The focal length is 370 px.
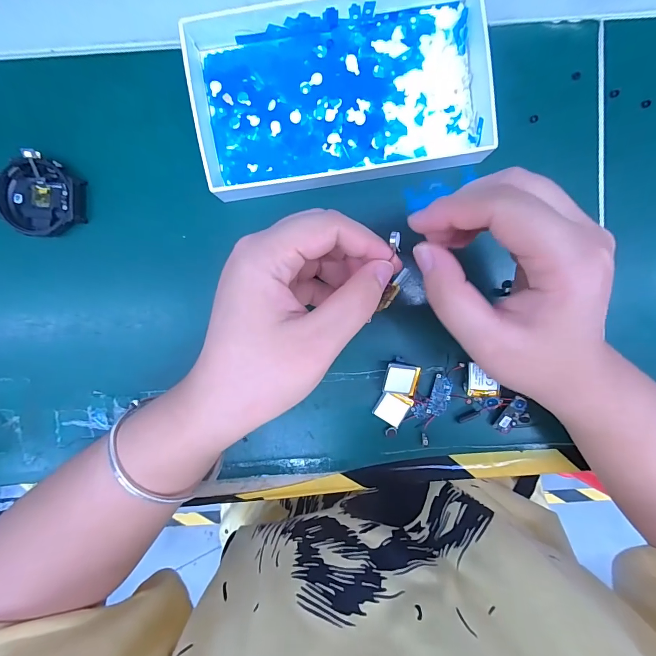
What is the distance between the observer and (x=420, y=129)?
0.766 feet

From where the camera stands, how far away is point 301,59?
0.766ft

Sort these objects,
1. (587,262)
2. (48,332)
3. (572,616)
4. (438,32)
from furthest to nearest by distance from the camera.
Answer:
(48,332) → (438,32) → (572,616) → (587,262)

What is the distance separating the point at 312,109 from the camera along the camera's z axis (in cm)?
23.7

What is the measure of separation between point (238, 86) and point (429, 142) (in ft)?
0.419

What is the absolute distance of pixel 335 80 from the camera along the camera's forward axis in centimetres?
23.4

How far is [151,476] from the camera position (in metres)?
0.185

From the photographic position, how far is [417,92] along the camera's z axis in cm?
23.0

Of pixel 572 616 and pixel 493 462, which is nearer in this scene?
pixel 572 616

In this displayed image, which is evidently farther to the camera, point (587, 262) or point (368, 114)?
point (368, 114)

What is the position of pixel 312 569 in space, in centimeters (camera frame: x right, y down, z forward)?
(-0.9, 14.5, 22.0)

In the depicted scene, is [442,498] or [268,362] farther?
[442,498]

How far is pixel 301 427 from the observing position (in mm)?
263

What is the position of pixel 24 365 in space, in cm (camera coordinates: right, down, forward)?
(-21.1, 2.7, 26.4)

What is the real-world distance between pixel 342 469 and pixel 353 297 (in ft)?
0.500

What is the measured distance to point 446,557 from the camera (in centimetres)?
23.1

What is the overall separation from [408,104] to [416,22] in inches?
1.91

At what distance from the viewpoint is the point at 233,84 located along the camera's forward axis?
0.781 ft

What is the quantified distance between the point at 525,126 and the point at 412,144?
3.09 inches

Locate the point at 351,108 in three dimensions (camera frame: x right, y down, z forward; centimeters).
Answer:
(1.6, -14.1, 23.4)

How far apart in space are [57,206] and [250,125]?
5.43 inches

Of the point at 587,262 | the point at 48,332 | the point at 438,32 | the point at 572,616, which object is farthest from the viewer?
the point at 48,332

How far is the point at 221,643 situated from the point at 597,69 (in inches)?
16.36
